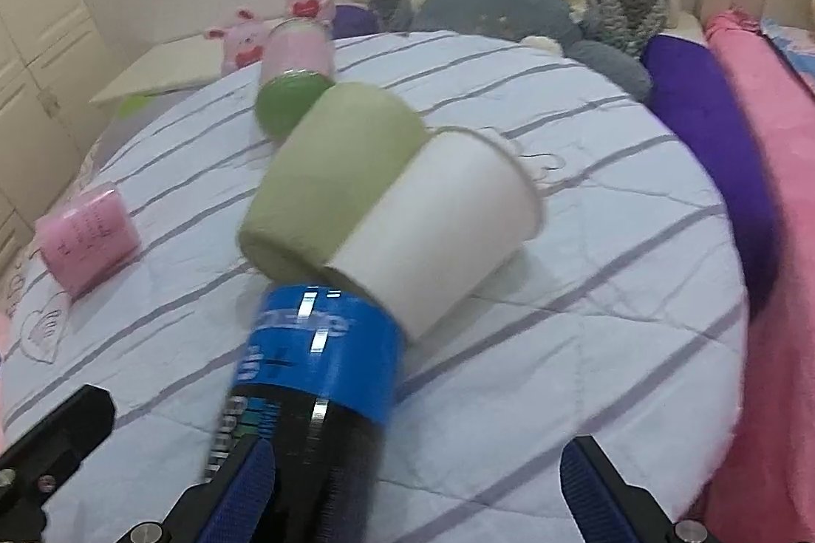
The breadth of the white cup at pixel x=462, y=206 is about 5.8 centimeters.
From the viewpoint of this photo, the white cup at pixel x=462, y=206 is 18.3 centimeters away.
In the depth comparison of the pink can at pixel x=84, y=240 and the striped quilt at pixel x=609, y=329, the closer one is the striped quilt.
